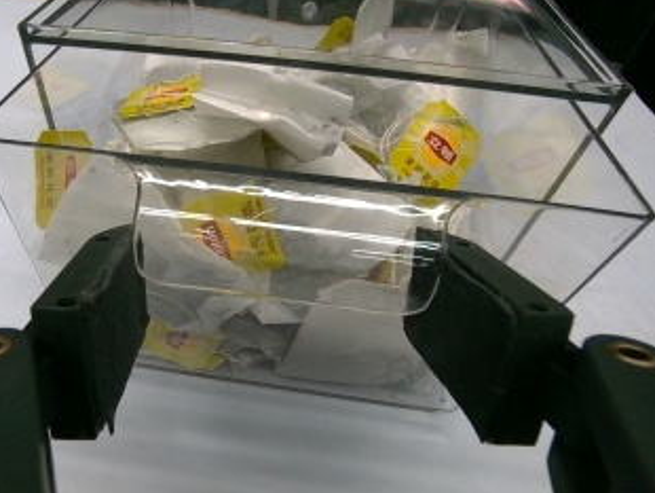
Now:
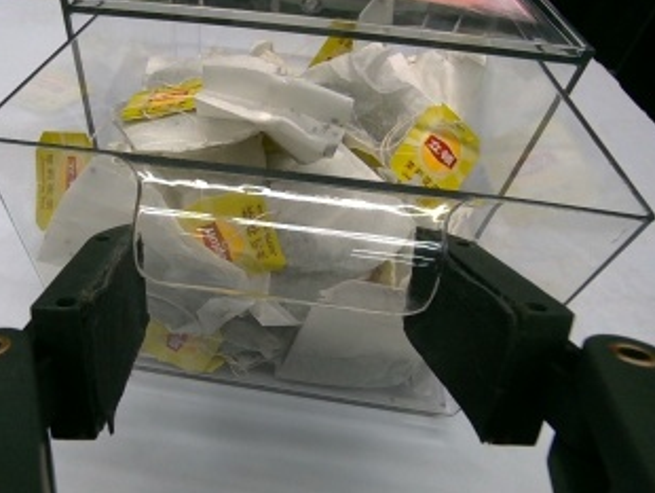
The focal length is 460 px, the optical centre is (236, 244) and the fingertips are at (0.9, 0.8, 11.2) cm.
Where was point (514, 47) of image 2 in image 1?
[541, 85]
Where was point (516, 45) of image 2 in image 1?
[543, 83]
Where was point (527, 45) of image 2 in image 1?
[557, 83]
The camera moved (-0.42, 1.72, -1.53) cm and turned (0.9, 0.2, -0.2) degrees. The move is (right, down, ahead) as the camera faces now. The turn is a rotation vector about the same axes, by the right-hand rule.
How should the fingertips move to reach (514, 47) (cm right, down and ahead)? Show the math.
In image 1: (541, 85)
Lens distortion: small
Corrected for the turn = (541, 85) rotated by (-0.9, -0.2, 0.2) degrees = (538, 94)
Parallax in y = 94 - 47 = 47 px
Pixels from centre = 94 - 244 = -150 px
Depth = (focal length × move down - pixels from centre × move ahead) / parallax = (460 × 1.72 - (-150) × (-1.53)) / 47 = (791.2 - 229.5) / 47 = 561.7 / 47 = 12.0 cm
Right of the camera ≈ 7.4 cm
Down from the camera ≈ -5.2 cm
Offset = (right, down, depth) - fingertips = (7.4, -5.2, 12.0) - (0.9, 0.8, 11.2) = (6.5, -6.0, 0.8) cm
Would closing now pinch that exact spot? no
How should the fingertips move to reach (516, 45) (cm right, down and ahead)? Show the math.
In image 1: (543, 83)
Lens distortion: small
Corrected for the turn = (543, 83) rotated by (-0.9, -0.2, 0.2) degrees = (540, 92)
Parallax in y = 92 - 45 = 47 px
Pixels from centre = 92 - 244 = -152 px
Depth = (focal length × move down - pixels from centre × move ahead) / parallax = (460 × 1.72 - (-152) × (-1.53)) / 47 = (791.2 - 232.56) / 47 = 558.64 / 47 = 11.9 cm
Right of the camera = (x - centre x) × depth / focal length = (516 - 236) × 11.9 / 460 = 7.2 cm
Down from the camera = (y - centre y) × depth / focal length = (45 - 244) × 11.9 / 460 = -5.1 cm
Offset = (right, down, depth) - fingertips = (7.2, -5.1, 11.9) - (0.9, 0.8, 11.2) = (6.3, -5.9, 0.7) cm
Would closing now pinch that exact spot? no
